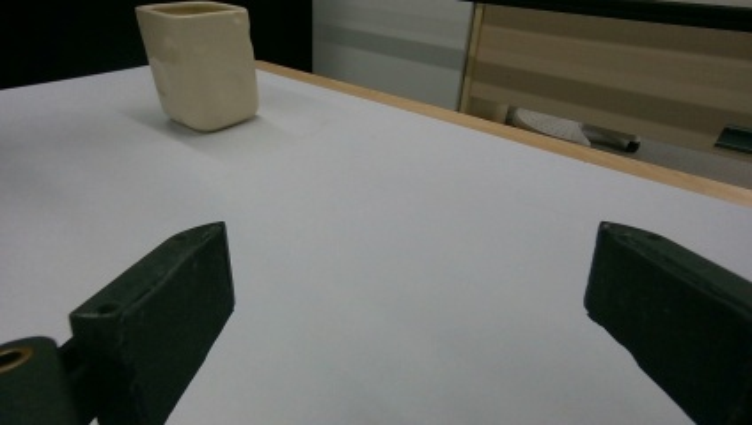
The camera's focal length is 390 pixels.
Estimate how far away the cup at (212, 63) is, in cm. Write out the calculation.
True span: about 9.7 cm
Endpoints: (153, 72), (254, 57)
Span in pixels = sqrt((254 - 153)^2 + (72 - 57)^2) = 102 px
Distance = focal length * true span / span in pixels = 390 * 9.7 / 102 = 37.1 cm
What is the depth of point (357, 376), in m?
0.172
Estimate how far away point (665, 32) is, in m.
1.073
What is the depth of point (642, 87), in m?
1.168
